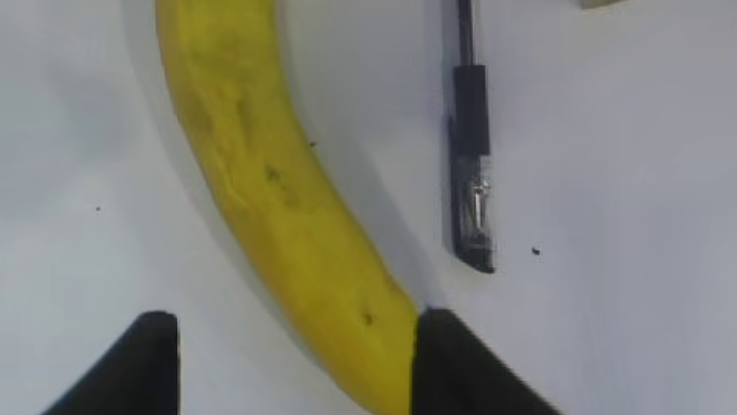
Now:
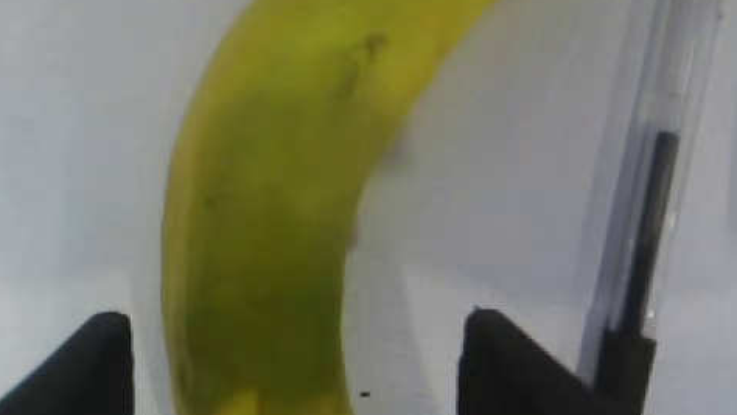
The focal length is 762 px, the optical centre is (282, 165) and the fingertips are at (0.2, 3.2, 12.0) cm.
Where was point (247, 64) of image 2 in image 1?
out of view
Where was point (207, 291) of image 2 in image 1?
[194, 45]
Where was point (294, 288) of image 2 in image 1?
[247, 36]
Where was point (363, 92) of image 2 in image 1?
out of view
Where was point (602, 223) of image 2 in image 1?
[433, 0]
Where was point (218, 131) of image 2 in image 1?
out of view
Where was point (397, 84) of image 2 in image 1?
out of view
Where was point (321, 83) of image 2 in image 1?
out of view
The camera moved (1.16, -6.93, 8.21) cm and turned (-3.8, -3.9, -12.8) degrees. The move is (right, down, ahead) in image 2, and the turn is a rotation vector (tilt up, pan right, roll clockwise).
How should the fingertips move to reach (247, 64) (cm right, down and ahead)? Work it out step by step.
Same point in image 1: out of view, so can't triangulate
Depth ≈ 12.6 cm
Right of the camera = (x − centre x) × depth / focal length = (247 − 282) × 12.6 / 762 = -0.6 cm
Down from the camera = (y − centre y) × depth / focal length = (64 − 165) × 12.6 / 762 = -1.7 cm
Offset = (right, down, depth) − fingertips = (-0.6, -1.7, 12.6) − (0.2, 3.2, 12.0) = (-0.8, -4.9, 0.6) cm
Between the fingers? no
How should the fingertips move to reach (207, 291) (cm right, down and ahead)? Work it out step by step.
Same point in image 1: (194, 45)
Lens distortion: small
Corrected for the turn = (194, 45) rotated by (3.8, 3.9, 12.8) degrees = (280, -17)
Shift in y = -17 − 291 = -308 px
Pixels from centre = -17 − 165 = -182 px
Depth = (focal length × move down − pixels from centre × move ahead) / shift = (762 × (-6.93) − (-182) × 8.21) / (-308) = (-5280.66 − (-1494.22)) / (-308) = -3786.44 / (-308) = 12.3 cm
Right of the camera = (x − centre x) × depth / focal length = (207 − 282) × 12.3 / 762 = -1.2 cm
Down from the camera = (y − centre y) × depth / focal length = (291 − 165) × 12.3 / 762 = 2.0 cm
Offset = (right, down, depth) − fingertips = (-1.2, 2.0, 12.3) − (0.2, 3.2, 12.0) = (-1.4, -1.2, 0.3) cm
Between the fingers? maybe
